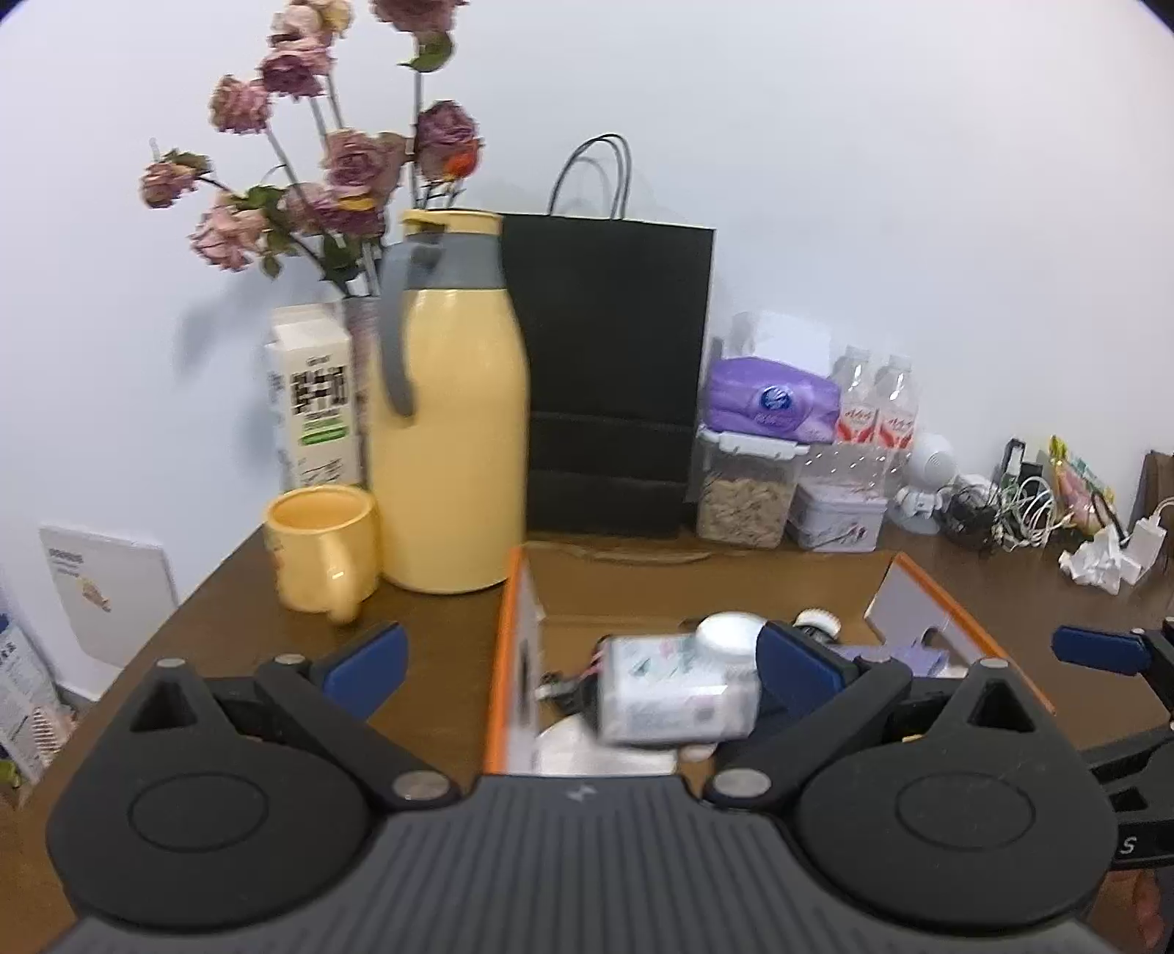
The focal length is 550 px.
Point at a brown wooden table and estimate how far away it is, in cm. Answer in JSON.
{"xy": [442, 623], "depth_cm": 41.3}
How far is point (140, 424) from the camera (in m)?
0.647
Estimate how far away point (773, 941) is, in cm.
3.5
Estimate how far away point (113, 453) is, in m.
0.661
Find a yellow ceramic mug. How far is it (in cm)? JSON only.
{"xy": [323, 547], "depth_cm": 36.9}
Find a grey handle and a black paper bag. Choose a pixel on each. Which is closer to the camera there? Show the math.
Grey handle: pixel (392, 330), depth: about 33.9 cm
Black paper bag: pixel (616, 375), depth: about 53.3 cm
Depths: 33.9 < 53.3
Closer: grey handle
